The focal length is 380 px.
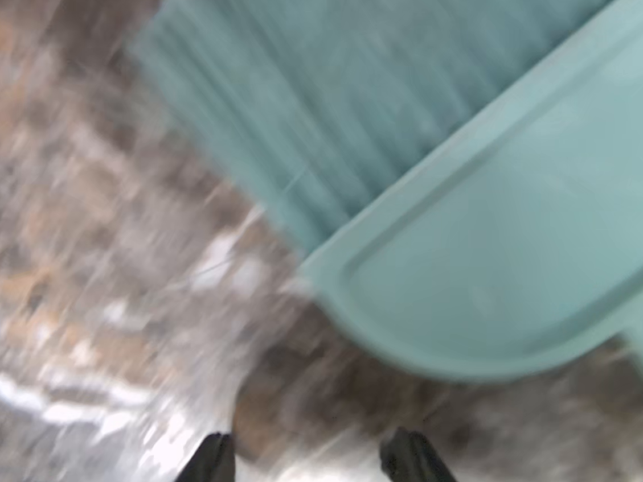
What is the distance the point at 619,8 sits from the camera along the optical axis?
0.282 ft

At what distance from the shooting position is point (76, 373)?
0.343 ft

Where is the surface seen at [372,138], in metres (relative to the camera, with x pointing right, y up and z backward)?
(0.012, 0.023, -0.093)

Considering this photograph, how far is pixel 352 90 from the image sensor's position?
0.093m

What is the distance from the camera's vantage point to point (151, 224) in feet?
0.327

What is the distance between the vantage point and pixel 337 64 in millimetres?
93

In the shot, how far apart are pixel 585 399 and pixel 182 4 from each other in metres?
0.134

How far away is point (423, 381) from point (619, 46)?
8.5cm

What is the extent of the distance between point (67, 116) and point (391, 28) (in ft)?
0.283

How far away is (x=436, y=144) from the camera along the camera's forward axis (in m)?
0.092

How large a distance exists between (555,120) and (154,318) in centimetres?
10.9

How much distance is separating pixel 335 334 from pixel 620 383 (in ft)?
0.222

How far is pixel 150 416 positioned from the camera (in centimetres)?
10.4

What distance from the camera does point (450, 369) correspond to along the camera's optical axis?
96 mm

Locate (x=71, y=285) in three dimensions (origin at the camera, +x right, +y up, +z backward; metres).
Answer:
(-0.068, -0.011, -0.103)

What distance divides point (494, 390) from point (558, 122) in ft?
0.201

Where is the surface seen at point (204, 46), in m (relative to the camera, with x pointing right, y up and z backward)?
(-0.030, 0.046, -0.095)

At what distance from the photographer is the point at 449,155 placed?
0.091 meters
